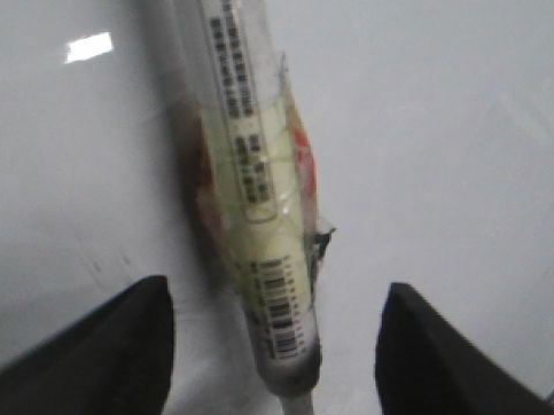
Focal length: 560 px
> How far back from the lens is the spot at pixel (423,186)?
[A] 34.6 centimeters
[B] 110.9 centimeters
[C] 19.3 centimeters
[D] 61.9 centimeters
C
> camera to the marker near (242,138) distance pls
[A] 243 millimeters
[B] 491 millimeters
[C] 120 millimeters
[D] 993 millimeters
C
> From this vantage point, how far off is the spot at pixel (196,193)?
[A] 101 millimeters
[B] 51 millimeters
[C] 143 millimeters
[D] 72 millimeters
C
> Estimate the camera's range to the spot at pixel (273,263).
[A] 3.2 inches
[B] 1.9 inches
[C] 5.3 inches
C
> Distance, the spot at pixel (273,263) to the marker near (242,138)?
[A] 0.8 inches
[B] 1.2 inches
B
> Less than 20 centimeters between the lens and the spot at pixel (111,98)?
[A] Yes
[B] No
A
